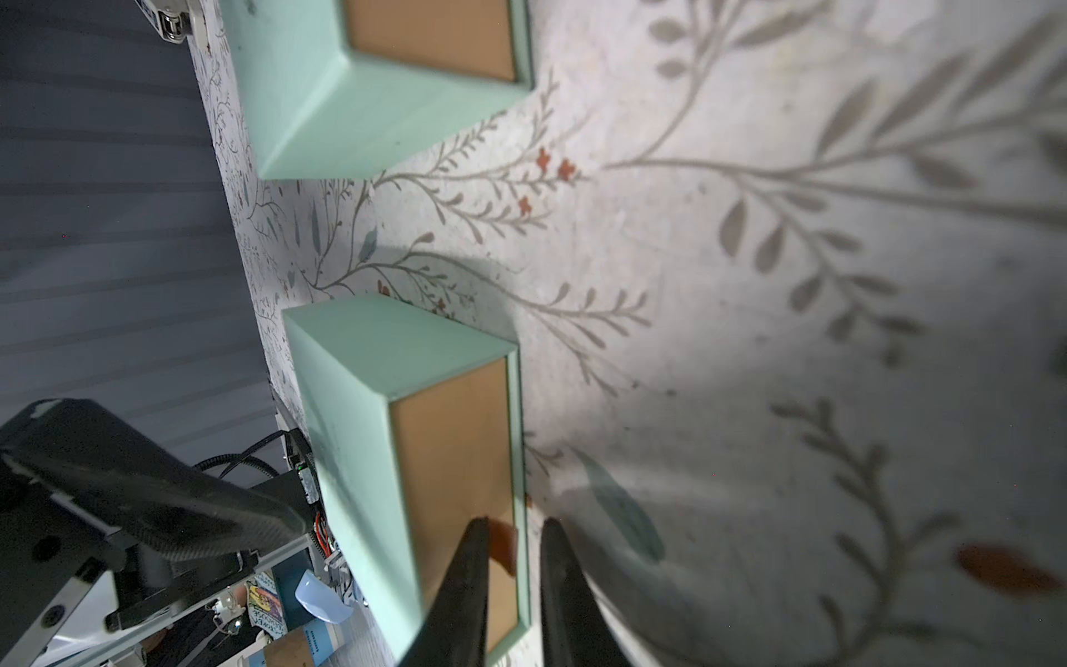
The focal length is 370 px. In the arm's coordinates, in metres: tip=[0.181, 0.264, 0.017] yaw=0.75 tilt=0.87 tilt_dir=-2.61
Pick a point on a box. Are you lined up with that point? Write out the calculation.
Box: at (409, 383)
Going straight down, the gripper lands at: (546, 521)
Offset right in the picture: about -0.014 m
Offset up in the picture: about 0.043 m
Picture right, in the arm's axes = (cos(yaw), sin(yaw)) = (cos(0.75), sin(0.75)) = (0.732, 0.682)
Picture up, in the arm's axes = (-sin(yaw), cos(yaw)) = (-0.682, 0.732)
Move = offset right * picture right + offset up * picture up = -0.014 * (0.732, 0.682) + 0.043 * (-0.682, 0.732) = (-0.040, 0.022) m
Target = tip + move = (0.181, 0.264) + (-0.040, 0.022) = (0.141, 0.286) m
Distance to move = sqrt((-0.040)^2 + 0.022^2) = 0.046 m
Lined up (within 0.02 m)? 0.046 >= 0.02, so no
